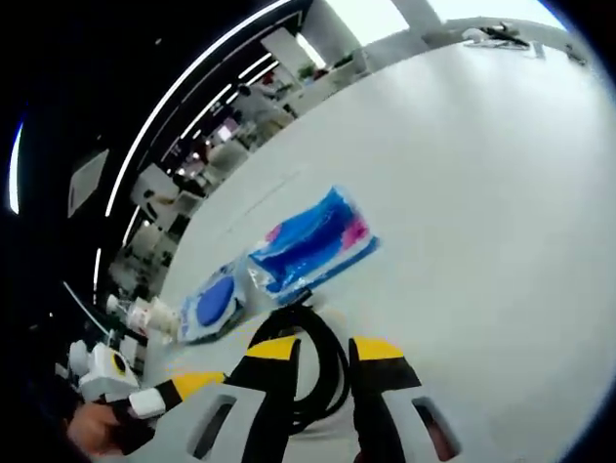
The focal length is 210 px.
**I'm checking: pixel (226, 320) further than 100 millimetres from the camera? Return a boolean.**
true

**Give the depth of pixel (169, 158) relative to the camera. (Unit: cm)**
Looks like 277.7 centimetres.

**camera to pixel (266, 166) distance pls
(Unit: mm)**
Somewhere near 600 millimetres.

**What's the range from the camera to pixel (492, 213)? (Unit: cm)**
11.6 centimetres, roughly.

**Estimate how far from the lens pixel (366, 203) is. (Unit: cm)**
Maybe 22.0 centimetres.

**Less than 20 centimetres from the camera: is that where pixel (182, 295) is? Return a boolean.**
false

